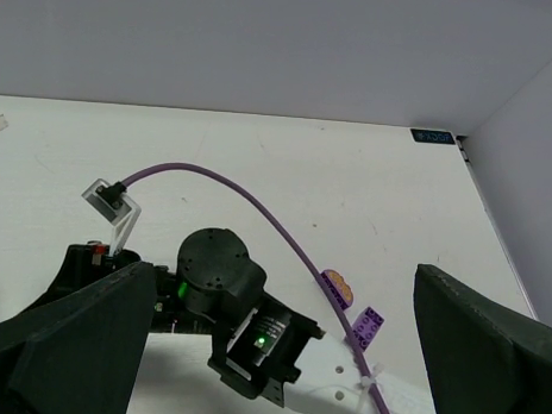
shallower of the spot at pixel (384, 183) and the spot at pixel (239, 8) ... The spot at pixel (239, 8).
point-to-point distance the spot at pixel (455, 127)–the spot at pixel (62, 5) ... 755 millimeters.
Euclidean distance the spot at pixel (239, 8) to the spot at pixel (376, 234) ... 406 millimeters.
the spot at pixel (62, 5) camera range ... 566 millimeters.
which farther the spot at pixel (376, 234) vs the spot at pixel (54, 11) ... The spot at pixel (376, 234).
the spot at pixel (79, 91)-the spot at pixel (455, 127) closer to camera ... The spot at pixel (79, 91).
